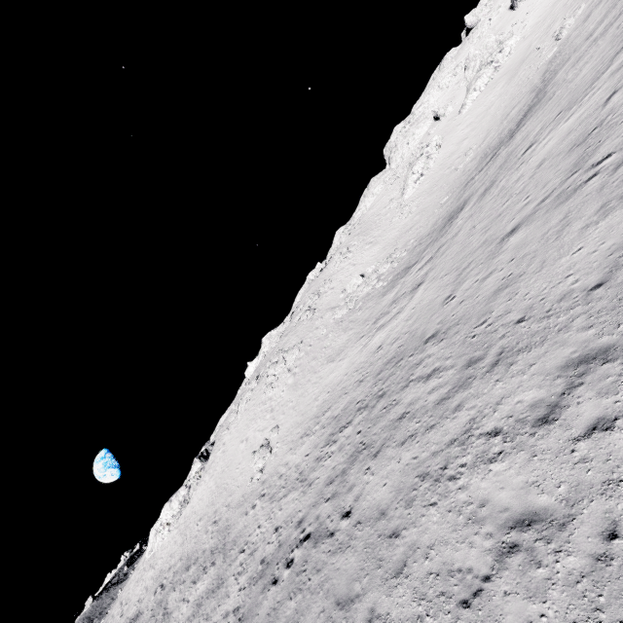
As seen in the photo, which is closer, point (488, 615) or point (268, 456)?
point (488, 615)

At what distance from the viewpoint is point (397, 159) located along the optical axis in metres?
61.2

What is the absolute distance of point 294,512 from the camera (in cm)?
1662

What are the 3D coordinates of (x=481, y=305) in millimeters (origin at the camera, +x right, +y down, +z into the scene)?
(7294, -272, 13375)

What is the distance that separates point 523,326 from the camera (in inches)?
400

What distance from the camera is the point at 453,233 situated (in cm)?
2427

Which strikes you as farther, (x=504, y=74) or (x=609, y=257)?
(x=504, y=74)

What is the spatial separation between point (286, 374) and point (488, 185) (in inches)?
1048

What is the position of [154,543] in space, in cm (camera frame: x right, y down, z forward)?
(-2072, 3060, 4106)

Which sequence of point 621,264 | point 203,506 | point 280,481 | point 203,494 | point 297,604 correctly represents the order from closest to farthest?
point 621,264, point 297,604, point 280,481, point 203,506, point 203,494

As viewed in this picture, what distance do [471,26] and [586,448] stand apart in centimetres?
7915

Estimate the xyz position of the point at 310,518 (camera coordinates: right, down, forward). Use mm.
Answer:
(-67, 9541, 14367)

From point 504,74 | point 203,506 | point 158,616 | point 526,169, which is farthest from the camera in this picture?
point 504,74

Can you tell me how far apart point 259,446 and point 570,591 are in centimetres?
2923

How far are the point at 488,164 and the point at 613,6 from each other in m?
13.9

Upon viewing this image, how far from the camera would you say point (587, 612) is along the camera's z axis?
180 inches

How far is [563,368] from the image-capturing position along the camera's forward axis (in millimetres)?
7883

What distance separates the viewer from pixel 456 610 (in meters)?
6.11

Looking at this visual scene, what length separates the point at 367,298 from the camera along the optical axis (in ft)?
109

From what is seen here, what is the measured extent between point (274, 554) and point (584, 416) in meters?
15.1

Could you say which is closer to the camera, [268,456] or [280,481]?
[280,481]

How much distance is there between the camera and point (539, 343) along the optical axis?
358 inches

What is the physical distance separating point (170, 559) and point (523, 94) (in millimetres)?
61703
